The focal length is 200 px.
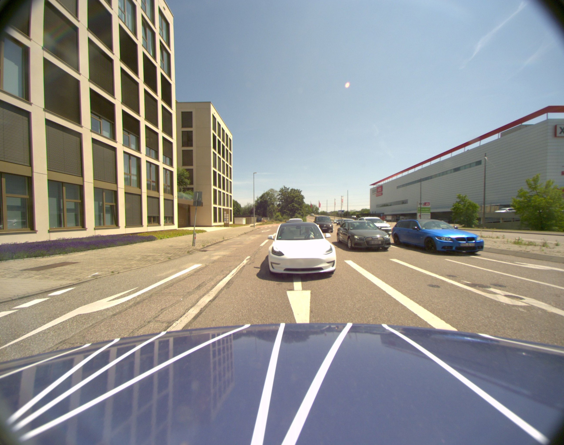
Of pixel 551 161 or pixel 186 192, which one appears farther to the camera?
pixel 551 161

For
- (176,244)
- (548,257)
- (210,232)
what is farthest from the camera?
(210,232)

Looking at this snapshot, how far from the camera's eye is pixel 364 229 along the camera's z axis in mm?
11025

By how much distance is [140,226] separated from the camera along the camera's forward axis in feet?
62.3

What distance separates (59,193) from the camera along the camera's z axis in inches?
541

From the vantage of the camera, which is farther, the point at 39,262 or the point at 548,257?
the point at 39,262

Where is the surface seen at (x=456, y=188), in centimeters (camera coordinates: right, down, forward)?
(6977, -1464, 7979)

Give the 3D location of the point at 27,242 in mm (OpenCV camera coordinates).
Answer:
(-13738, 973, 10637)

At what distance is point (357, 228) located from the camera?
12076 millimetres

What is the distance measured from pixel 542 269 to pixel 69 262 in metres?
16.8

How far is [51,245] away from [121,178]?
7.73m

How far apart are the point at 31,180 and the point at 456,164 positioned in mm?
110494

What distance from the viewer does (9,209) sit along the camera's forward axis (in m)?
10.4

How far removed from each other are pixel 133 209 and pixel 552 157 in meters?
91.0

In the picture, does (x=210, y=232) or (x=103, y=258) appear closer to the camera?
(x=103, y=258)

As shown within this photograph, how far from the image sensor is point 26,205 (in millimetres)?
10975

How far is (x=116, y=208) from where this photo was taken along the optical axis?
16.4m

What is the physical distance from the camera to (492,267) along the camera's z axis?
631 cm

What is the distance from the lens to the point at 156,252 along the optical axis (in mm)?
10867

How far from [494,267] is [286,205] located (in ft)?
241

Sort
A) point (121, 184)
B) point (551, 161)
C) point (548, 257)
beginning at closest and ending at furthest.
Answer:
point (548, 257)
point (121, 184)
point (551, 161)

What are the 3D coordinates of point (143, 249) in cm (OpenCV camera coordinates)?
(-832, 145, 1179)

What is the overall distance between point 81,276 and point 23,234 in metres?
8.39
